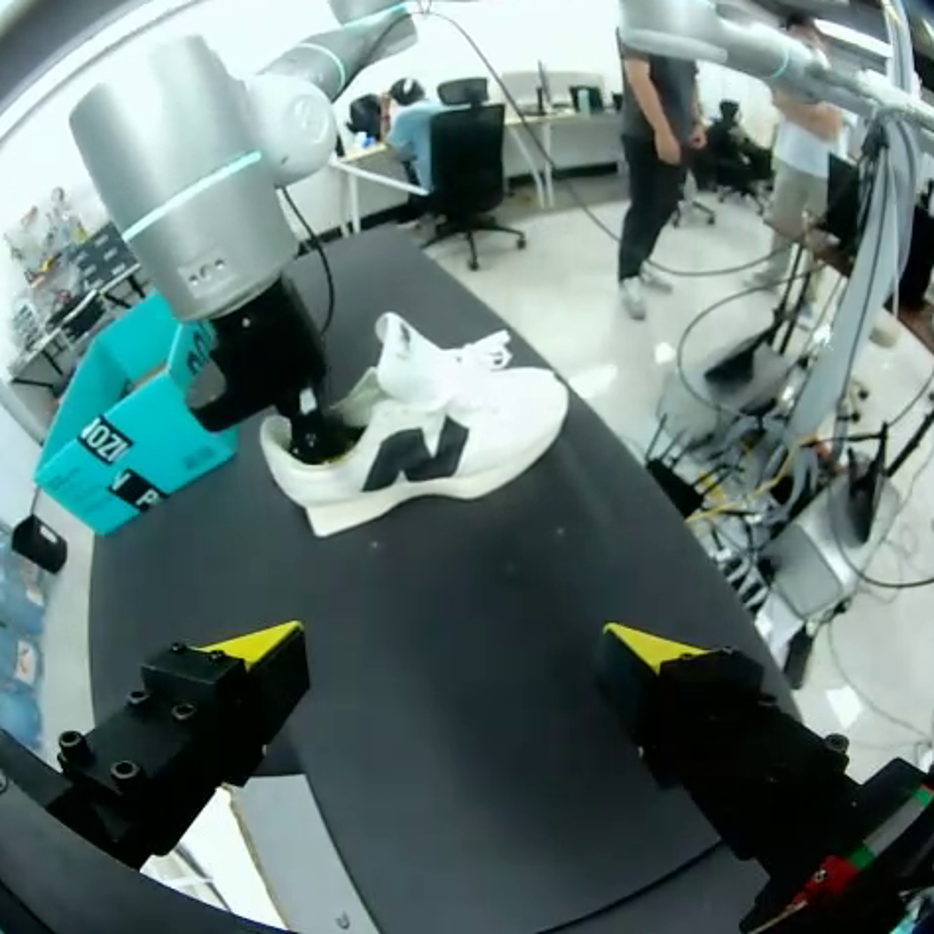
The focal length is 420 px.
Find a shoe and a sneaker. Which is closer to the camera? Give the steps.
Shoe: at (458, 422), depth ≈ 36.2 cm
Sneaker: at (649, 274), depth ≈ 187.3 cm
Depths: 36.2 < 187.3
Answer: shoe
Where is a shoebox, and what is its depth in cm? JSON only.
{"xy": [125, 446], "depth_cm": 38.9}
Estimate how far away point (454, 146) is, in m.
1.627
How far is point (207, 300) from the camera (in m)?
0.192
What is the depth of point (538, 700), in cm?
28.0
